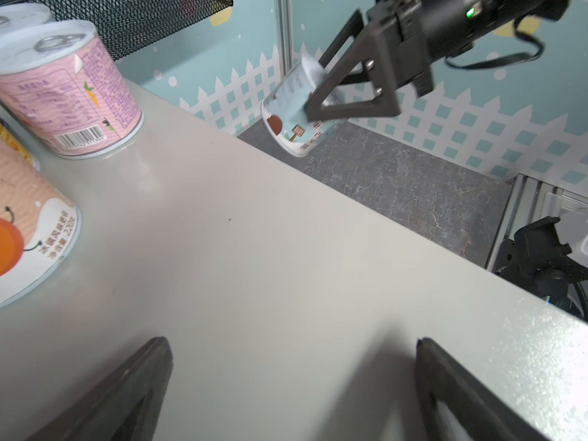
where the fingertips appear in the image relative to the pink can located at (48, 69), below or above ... below
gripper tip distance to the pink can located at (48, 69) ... 20 centimeters
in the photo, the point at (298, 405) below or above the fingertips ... below
